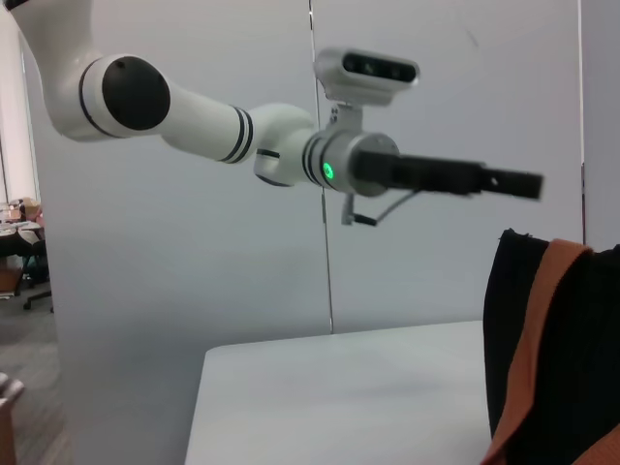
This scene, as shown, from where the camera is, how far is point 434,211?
88.9 cm

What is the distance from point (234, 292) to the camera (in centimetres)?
86.6

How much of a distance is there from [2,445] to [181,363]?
623 millimetres

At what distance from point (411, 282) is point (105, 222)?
457mm

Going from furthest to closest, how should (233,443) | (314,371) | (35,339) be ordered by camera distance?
(35,339) → (314,371) → (233,443)

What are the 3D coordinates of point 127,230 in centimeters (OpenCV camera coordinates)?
(-26.9, -0.5, 83.8)

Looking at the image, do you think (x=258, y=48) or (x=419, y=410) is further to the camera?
(x=258, y=48)

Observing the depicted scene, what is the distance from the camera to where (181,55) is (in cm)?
81.8

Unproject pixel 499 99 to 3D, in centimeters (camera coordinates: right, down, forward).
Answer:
(27.2, -20.0, 87.8)

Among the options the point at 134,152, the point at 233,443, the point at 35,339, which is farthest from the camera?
the point at 35,339

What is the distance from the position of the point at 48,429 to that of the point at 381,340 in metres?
2.006

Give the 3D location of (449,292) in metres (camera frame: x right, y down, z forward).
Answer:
(0.204, 0.090, 0.907)

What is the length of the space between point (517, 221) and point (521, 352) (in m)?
0.635

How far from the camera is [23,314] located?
4.277 m

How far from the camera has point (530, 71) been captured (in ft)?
2.880

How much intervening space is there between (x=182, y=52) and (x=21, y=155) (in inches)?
180.93

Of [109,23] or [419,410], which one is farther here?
[109,23]

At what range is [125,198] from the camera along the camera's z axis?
2.731 ft

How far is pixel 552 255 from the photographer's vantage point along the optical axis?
0.313m

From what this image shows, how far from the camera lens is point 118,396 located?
864 mm

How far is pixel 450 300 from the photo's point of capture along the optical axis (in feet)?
2.981

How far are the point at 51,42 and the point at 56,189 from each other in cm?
40.7

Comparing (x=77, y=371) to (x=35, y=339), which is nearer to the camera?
(x=77, y=371)
